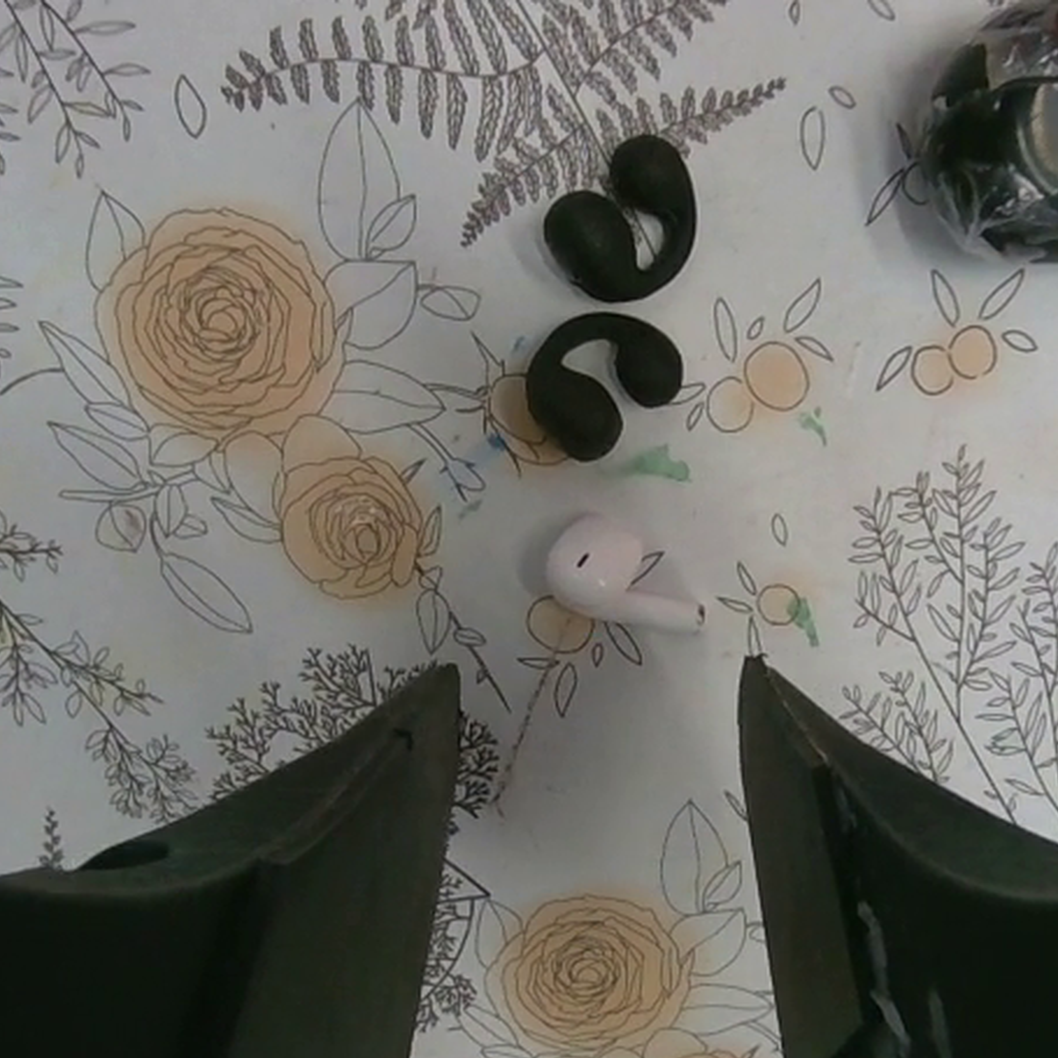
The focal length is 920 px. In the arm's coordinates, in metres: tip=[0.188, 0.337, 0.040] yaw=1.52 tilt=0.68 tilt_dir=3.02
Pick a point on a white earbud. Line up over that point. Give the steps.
White earbud: pixel (594, 559)
Going straight down, the gripper lands at: (593, 641)
Gap right in the image: about 0.000 m
Gap up in the image: about 0.016 m
Image right, in the arm's axes = (cos(yaw), sin(yaw)) = (cos(1.52), sin(1.52)) = (0.051, 0.999)
Image up, in the arm's axes = (-sin(yaw), cos(yaw)) = (-0.999, 0.051)
Move = gap right * image right + gap up * image up = 0.000 * (0.051, 0.999) + 0.016 * (-0.999, 0.051) = (-0.016, 0.001) m
New position = tip + move = (0.188, 0.337) + (-0.016, 0.001) = (0.172, 0.338) m
Length of the move = sqrt((-0.016)^2 + 0.001^2) = 0.016 m
Already lined up (within 0.02 m)? 0.016 < 0.02, so yes
